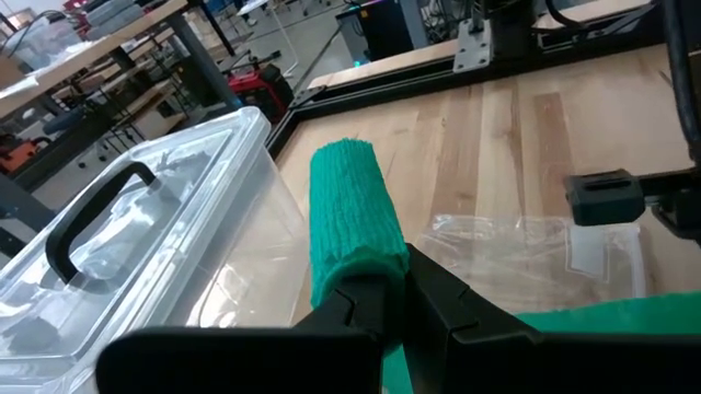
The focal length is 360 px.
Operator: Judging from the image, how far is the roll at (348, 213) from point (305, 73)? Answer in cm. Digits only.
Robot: 329.7
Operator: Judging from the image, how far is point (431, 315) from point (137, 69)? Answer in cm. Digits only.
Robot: 275.8
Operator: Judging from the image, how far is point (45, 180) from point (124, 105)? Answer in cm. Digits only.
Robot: 61.8
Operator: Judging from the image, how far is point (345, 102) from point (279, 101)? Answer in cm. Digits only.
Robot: 203.4
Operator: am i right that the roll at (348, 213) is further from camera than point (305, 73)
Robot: no
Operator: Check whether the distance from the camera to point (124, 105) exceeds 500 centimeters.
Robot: no
